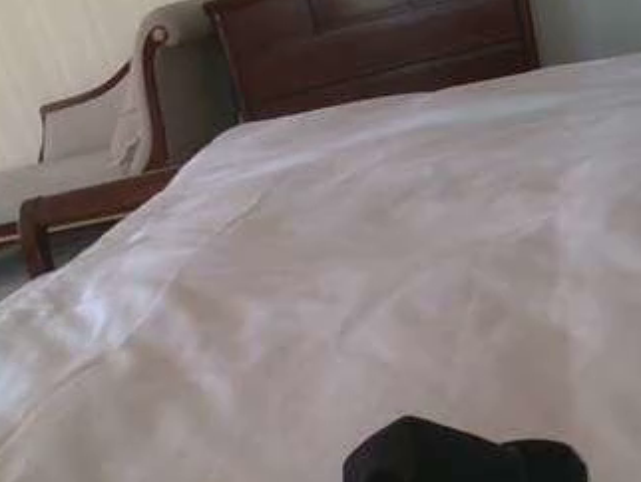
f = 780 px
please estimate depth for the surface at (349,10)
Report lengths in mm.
Close to 2918 millimeters.
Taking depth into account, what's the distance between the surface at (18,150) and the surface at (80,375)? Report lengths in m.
They're about 3.764 meters apart.
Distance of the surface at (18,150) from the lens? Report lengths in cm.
411.0 centimeters from the camera.
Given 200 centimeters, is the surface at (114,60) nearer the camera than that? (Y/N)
N.
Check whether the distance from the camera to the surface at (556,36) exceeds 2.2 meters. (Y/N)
Y.
